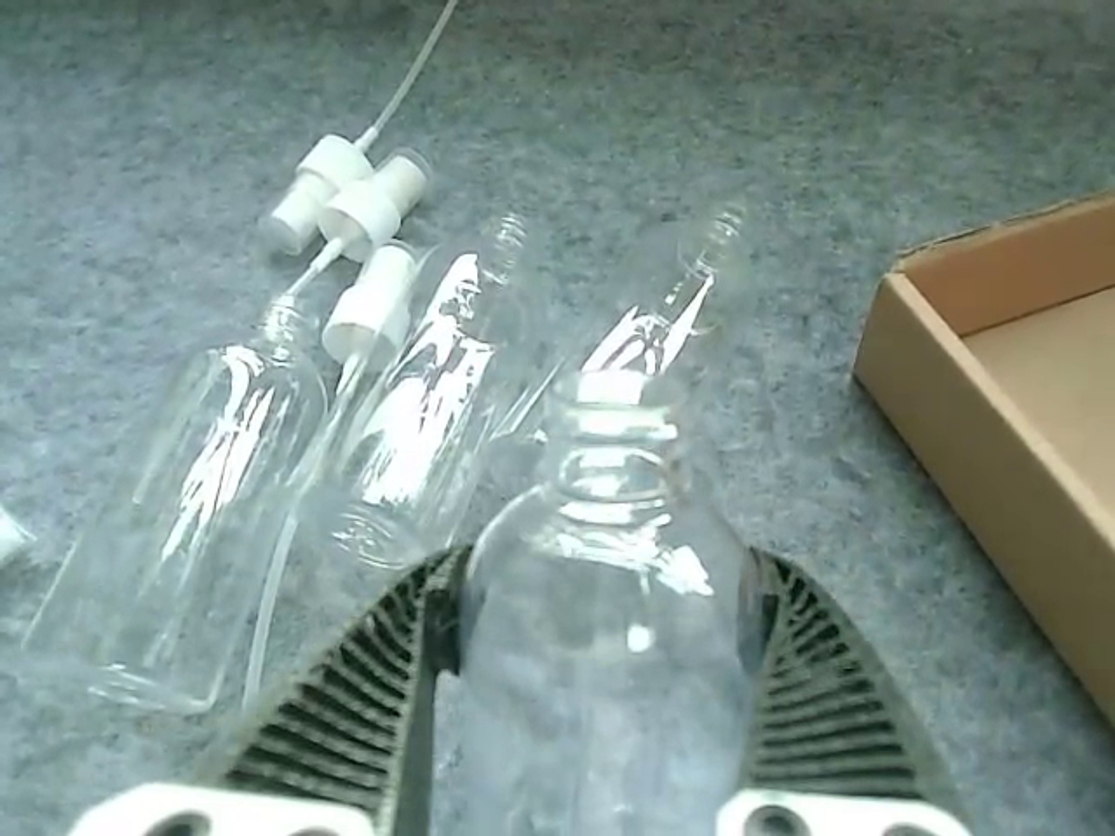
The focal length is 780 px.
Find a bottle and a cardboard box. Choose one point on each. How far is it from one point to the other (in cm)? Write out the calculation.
Bottle: pixel (148, 601), depth ≈ 20.5 cm
Cardboard box: pixel (943, 347), depth ≈ 18.6 cm
Offset across the image ≈ 20.8 cm
Depth offset = 20.5 - 18.6 = 1.9 cm
Total distance = sqrt(offset across the image^2 + depth offset^2) = sqrt(20.8^2 + 1.9^2) = 20.9 cm
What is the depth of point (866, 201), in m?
0.28
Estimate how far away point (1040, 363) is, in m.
0.23
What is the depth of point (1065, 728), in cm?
17.6
